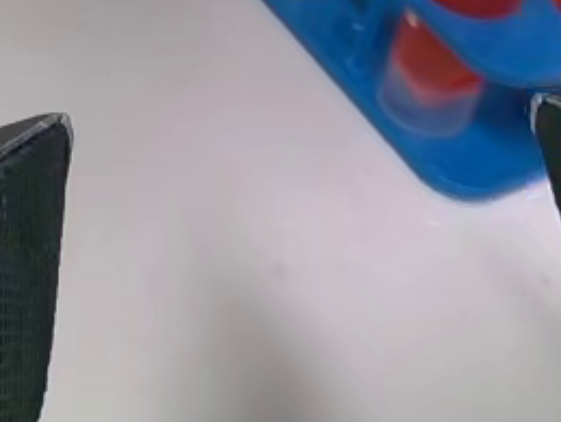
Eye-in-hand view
* **the spot at x=193, y=321 z-depth:** 7.7 inches
* **the spot at x=501, y=390 to the spot at x=395, y=407 straight line:** 1.0 inches
* **distance camera to the spot at x=295, y=48:** 10.5 inches
* **true distance the spot at x=315, y=319 to the spot at x=295, y=48:** 3.9 inches
* **the spot at x=395, y=407 depth (from camera):** 7.6 inches
* **camera-to-spot at x=315, y=319 distance:** 8.0 inches
* **camera depth of the spot at x=438, y=239:** 9.0 inches
* **the spot at x=345, y=211 depth:** 9.0 inches
